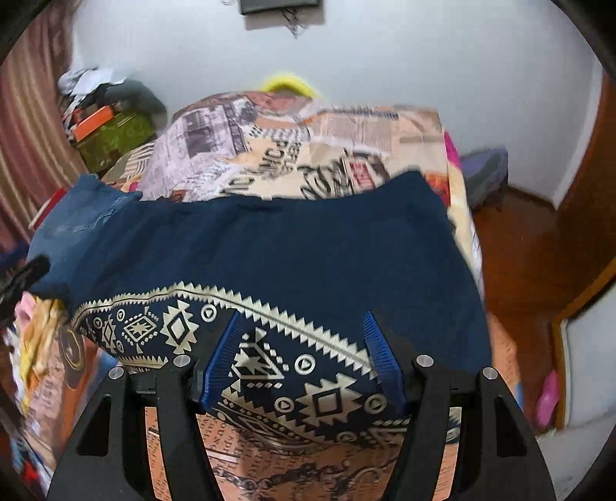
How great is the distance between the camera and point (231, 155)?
46.1 cm

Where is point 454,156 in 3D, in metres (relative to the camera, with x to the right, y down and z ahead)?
(0.396, -0.254, 0.476)

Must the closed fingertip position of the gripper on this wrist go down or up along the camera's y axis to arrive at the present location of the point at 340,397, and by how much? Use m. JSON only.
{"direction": "down", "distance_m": 0.043}

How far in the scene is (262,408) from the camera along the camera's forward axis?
12.1cm

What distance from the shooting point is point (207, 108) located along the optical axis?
1.641 ft

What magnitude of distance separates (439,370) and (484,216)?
143.2cm

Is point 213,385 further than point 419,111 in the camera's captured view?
No

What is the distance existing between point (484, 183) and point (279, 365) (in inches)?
51.51

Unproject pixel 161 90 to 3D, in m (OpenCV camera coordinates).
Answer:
(-0.911, -1.082, 1.075)

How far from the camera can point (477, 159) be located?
0.905m

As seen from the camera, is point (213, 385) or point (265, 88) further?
point (265, 88)

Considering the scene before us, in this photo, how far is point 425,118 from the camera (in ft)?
1.560

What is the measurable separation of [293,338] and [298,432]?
2.48 inches

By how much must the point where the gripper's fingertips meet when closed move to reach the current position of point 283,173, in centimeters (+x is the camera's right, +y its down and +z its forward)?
(-3.2, -19.1, 30.2)

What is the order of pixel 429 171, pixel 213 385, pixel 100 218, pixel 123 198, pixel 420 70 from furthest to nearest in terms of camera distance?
pixel 420 70 > pixel 429 171 > pixel 123 198 > pixel 100 218 > pixel 213 385

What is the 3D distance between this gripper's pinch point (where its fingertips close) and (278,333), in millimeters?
19

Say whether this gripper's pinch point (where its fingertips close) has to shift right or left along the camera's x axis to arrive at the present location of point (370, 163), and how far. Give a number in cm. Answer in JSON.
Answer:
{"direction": "right", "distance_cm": 14.8}

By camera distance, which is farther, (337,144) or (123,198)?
(337,144)

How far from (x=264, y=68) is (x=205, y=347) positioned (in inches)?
54.44

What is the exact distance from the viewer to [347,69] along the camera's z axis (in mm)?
918

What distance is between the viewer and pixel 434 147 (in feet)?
1.495

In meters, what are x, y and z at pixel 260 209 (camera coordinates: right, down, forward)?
(-0.038, -0.044, 0.220)

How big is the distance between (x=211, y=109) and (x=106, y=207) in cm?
36.8

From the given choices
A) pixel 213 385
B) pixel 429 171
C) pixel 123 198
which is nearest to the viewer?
pixel 213 385

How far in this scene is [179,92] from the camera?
109.9 cm

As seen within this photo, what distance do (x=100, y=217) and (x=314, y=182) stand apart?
363mm

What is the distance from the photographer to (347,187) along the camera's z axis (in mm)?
399
